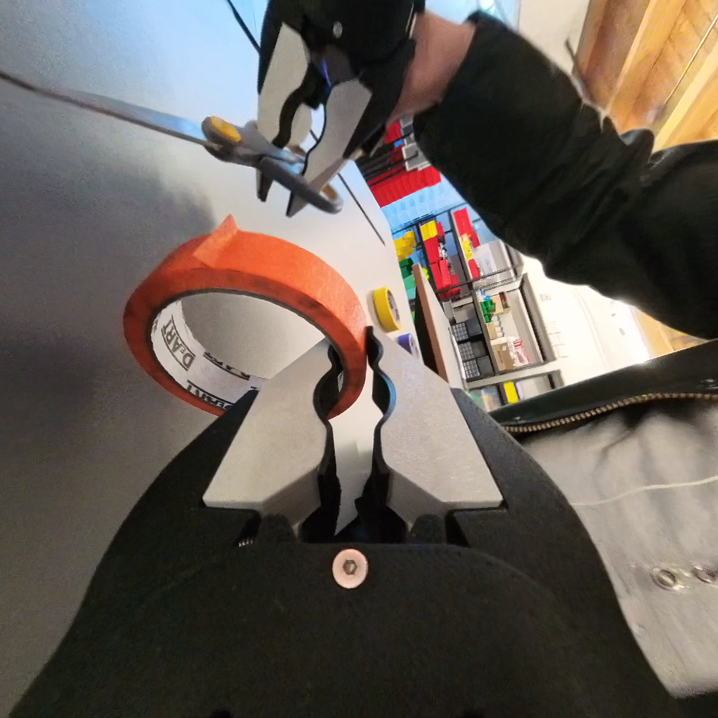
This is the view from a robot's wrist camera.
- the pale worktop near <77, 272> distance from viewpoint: 14 centimetres
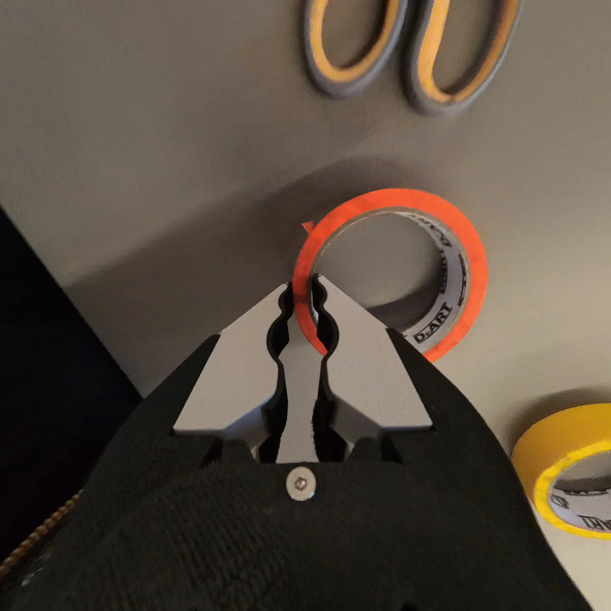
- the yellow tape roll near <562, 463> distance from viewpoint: 15 centimetres
